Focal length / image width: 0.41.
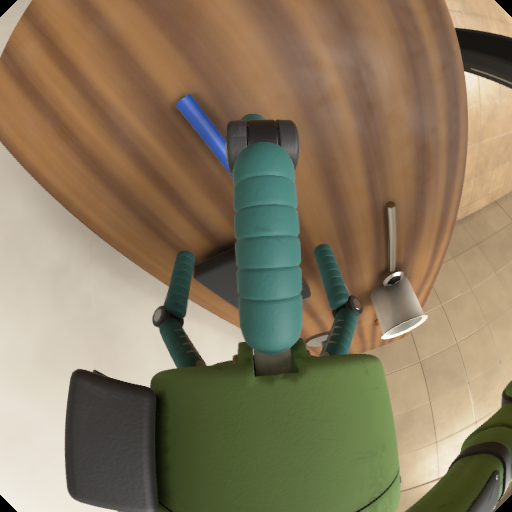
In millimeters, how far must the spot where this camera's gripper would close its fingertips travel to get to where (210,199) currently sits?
57

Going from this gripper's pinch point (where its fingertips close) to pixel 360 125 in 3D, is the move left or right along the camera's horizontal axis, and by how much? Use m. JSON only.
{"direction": "right", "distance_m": 0.077}

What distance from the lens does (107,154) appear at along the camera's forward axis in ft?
0.400

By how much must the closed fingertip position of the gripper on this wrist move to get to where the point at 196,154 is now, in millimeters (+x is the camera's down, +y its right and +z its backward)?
(-50, -41, -6)

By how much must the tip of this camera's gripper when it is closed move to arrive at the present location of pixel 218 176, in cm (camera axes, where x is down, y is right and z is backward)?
(-3.8, -2.7, -2.2)

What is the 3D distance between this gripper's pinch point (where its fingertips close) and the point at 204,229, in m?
0.077

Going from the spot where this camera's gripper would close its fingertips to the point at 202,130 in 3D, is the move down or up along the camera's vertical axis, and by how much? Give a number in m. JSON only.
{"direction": "up", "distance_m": 0.056}

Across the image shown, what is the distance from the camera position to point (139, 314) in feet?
1.165

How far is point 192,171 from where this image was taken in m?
0.145

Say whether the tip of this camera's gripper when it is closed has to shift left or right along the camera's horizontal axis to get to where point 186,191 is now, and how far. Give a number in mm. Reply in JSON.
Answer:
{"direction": "left", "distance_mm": 55}

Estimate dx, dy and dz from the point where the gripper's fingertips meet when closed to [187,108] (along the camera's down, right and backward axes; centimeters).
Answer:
(-6.6, -4.0, 2.9)

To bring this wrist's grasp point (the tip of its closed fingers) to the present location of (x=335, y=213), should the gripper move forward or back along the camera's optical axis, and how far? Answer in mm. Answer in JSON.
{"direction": "forward", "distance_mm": 55}

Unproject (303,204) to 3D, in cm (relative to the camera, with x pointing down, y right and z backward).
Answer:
(-4.4, 4.1, -17.5)

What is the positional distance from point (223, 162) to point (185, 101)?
49 millimetres

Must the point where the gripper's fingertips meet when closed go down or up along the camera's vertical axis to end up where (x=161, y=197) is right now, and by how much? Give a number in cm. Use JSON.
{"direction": "up", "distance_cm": 2.7}

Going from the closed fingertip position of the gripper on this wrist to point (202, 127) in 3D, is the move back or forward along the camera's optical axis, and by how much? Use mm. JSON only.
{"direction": "back", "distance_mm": 18}

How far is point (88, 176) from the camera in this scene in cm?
13.2

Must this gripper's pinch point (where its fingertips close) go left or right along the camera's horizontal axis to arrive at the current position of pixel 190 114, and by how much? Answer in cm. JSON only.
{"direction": "left", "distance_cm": 3.8}
